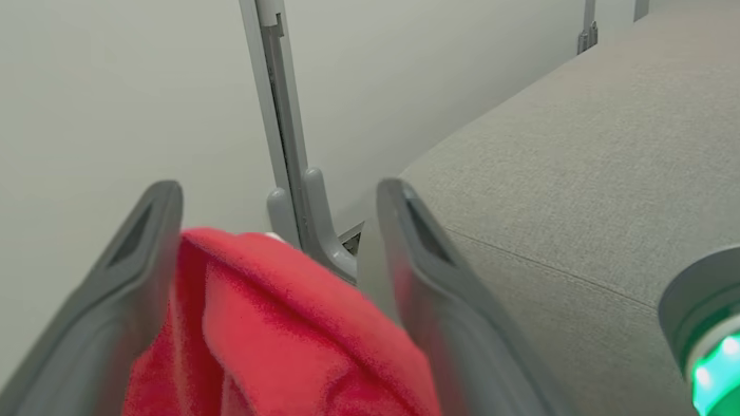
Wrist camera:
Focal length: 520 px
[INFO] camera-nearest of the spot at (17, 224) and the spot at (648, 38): the spot at (17, 224)
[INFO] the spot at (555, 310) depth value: 0.44 metres
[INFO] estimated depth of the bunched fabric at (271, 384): 0.10 metres
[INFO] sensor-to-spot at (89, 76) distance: 0.53 metres
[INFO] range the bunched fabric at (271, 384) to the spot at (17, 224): 0.56 metres
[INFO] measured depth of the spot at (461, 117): 1.14 metres
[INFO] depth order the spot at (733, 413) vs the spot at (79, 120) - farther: the spot at (79, 120)
